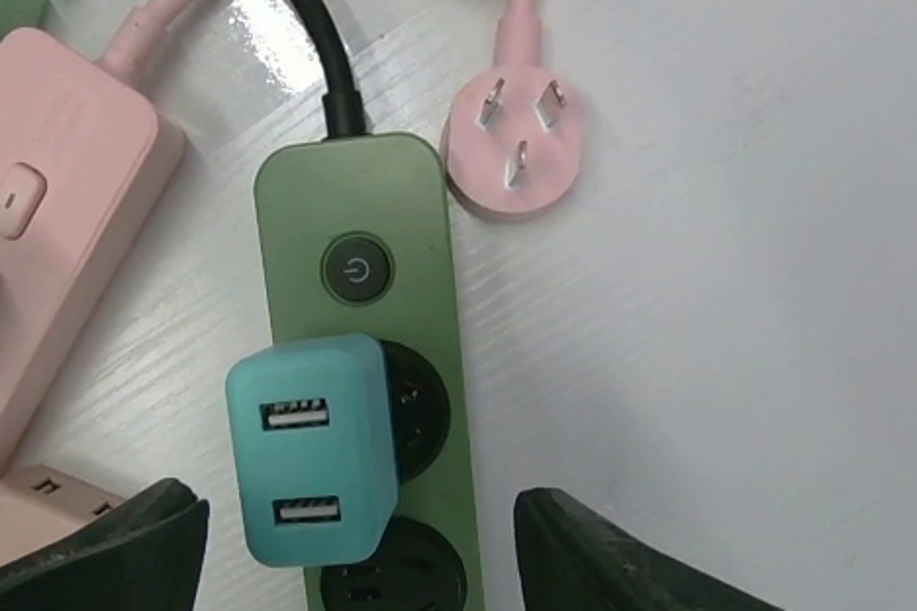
Q: Swinging the camera to the left, is the teal USB plug located at (308, 402) lost from view later or earlier than the middle of the current shot?
[1] earlier [2] later
A: 2
Q: Printing this photo line by line beginning at the top, would the teal USB plug located at (308, 402) start printing earlier than the green power strip located at (351, 208)?
[1] yes [2] no
A: 2
Q: If you extend the line from the teal USB plug located at (308, 402) through the pink plug located at (514, 143) beyond the pink plug located at (514, 143), does it keep heading left or right horizontally?
[1] left [2] right
A: 2
Q: If the pink plug located at (514, 143) were spun around to face directly toward the green power strip located at (351, 208), which side of the picture would it be facing, right or left?
[1] right [2] left
A: 2
